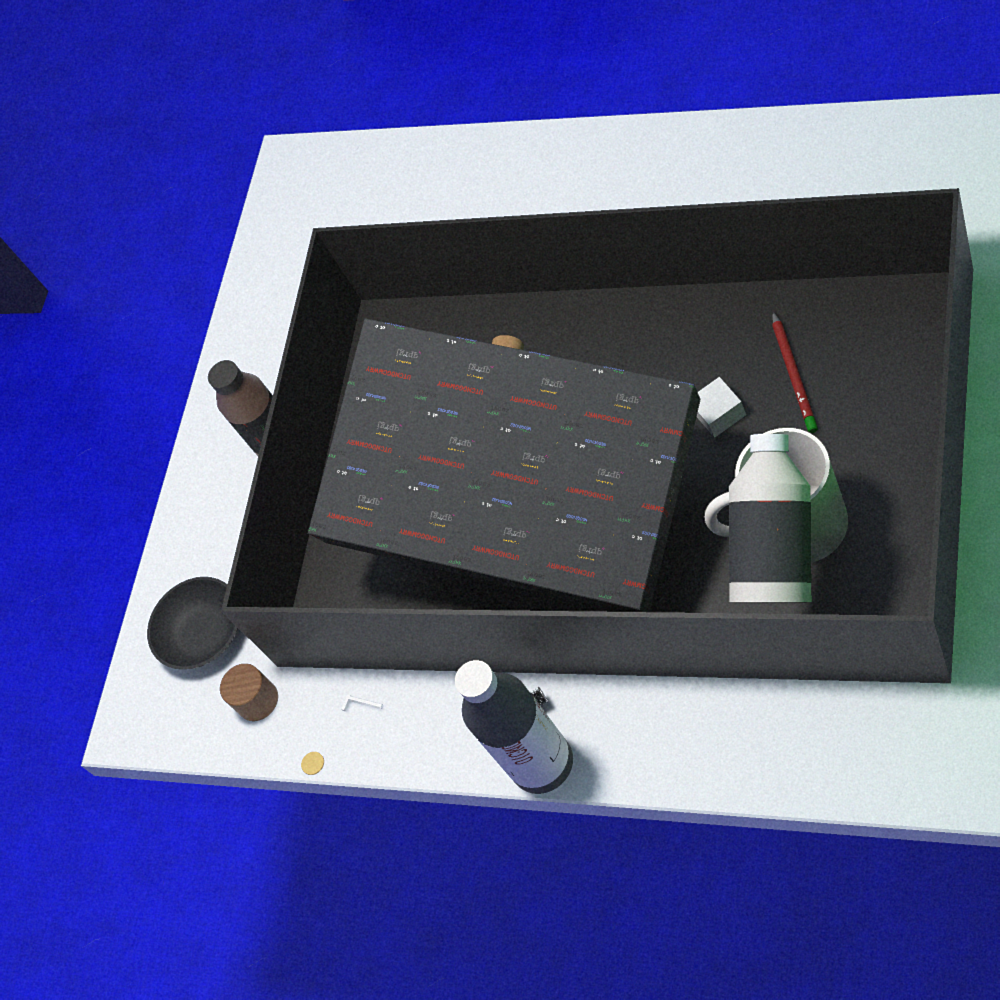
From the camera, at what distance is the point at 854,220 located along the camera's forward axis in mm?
1668

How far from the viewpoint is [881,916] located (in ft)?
6.794

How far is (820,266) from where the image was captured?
173.8 centimetres

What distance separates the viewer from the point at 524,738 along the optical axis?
59.50 inches

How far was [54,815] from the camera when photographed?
245.9 centimetres

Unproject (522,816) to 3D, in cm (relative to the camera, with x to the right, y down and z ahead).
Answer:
(2.6, 37.3, 225.7)

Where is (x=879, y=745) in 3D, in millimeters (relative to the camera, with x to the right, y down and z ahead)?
(303, 196, 1529)

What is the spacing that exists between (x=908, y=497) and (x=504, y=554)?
346 mm

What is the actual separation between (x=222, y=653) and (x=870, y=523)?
1.968 ft

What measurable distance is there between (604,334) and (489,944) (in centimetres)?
78.1

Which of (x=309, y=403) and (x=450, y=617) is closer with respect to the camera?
(x=450, y=617)

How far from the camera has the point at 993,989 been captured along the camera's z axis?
1.999 meters

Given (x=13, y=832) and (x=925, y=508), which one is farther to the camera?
(x=13, y=832)

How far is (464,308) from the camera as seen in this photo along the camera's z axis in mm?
1866

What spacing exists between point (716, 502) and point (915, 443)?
19.5 cm

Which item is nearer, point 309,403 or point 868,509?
point 868,509

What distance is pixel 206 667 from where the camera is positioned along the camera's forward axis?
1764 mm
